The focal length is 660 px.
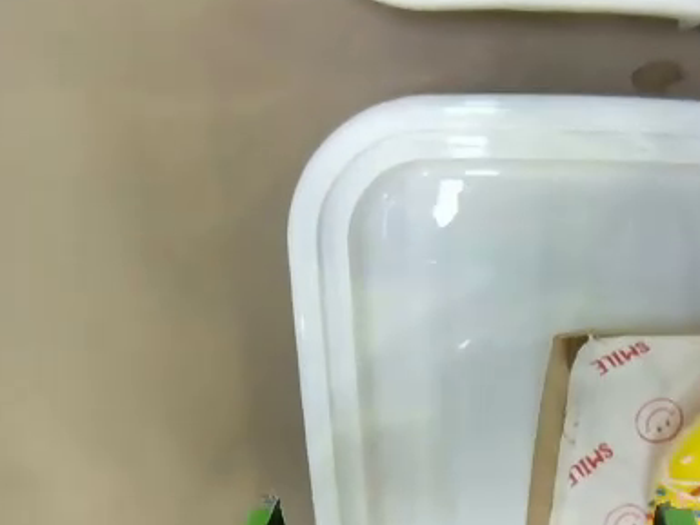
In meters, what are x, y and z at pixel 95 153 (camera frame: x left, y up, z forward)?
(0.102, 0.045, 0.247)

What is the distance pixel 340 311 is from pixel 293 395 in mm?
53

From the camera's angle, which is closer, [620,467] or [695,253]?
[695,253]

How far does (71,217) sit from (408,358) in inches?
5.83

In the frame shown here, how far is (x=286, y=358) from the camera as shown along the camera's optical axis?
247mm

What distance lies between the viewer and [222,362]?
253 millimetres

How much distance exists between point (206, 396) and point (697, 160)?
0.659 ft

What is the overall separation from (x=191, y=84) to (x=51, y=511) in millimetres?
218

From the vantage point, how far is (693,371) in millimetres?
205

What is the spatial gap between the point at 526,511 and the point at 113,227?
0.642 feet

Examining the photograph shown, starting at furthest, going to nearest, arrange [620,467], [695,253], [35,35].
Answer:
[35,35] → [620,467] → [695,253]

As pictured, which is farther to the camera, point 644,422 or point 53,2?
point 53,2

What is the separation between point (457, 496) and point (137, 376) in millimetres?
140

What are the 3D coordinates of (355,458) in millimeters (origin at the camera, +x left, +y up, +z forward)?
(-1, -69, 225)

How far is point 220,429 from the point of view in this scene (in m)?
0.261

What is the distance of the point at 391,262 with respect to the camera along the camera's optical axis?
0.723 feet

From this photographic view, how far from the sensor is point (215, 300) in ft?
0.815

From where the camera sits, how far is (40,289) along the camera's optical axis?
0.874ft

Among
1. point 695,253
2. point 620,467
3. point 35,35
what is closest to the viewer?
point 695,253

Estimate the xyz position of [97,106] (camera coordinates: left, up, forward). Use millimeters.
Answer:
(100, 63, 243)

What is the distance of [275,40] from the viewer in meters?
0.223

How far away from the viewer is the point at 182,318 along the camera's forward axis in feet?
0.831

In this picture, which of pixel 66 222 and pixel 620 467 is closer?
pixel 620 467
